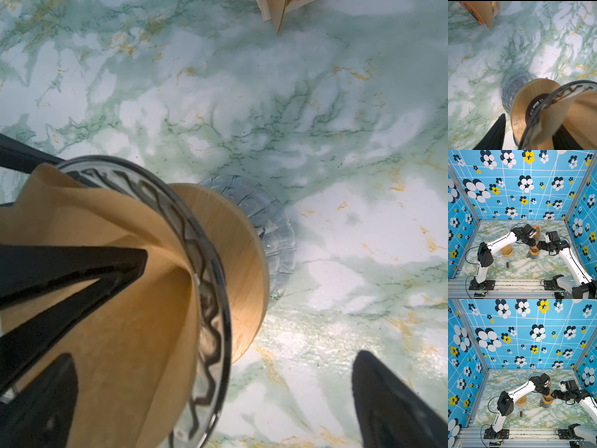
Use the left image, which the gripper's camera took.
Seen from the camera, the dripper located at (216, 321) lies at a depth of 9.3 centimetres.
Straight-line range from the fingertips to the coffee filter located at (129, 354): 5.9 centimetres.
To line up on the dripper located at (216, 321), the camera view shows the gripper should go up.
